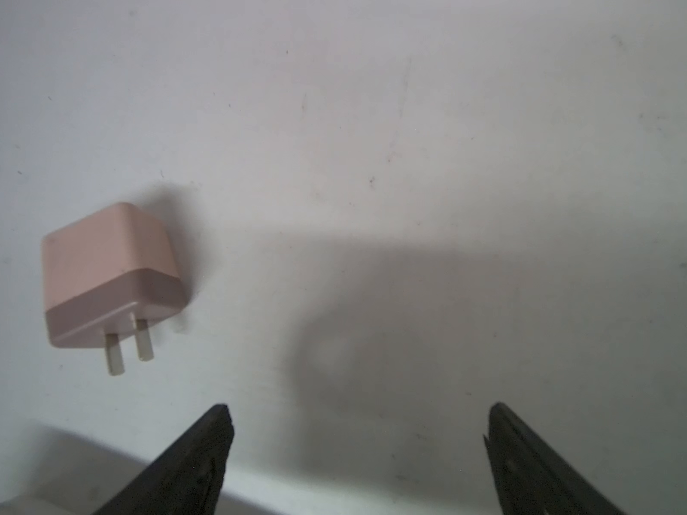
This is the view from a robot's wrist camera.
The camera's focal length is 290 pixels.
What's the z-distance of pixel [363, 55] from the camera in cm? -> 16.1
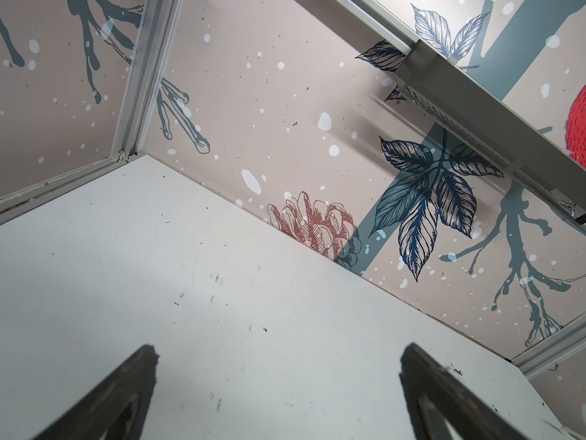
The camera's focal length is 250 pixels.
What's the z-distance of pixel [141, 197] from the camera in cm? -> 39.9
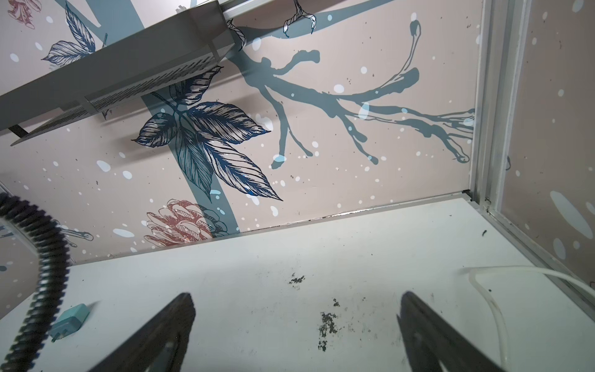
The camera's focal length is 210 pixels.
What's the z-distance of pixel [506, 148] from the camera in cm? -> 36.9
